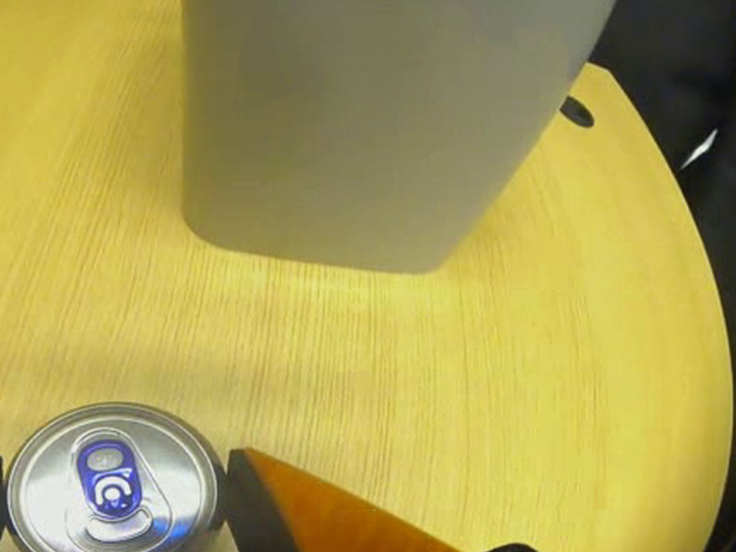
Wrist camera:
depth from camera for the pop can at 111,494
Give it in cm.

11.5

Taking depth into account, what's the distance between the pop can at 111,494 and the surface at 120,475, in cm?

0.6

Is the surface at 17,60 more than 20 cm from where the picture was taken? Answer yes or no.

Yes.

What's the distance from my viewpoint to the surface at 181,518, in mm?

122

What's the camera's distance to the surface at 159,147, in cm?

34.3

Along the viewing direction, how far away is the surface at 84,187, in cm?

30.3

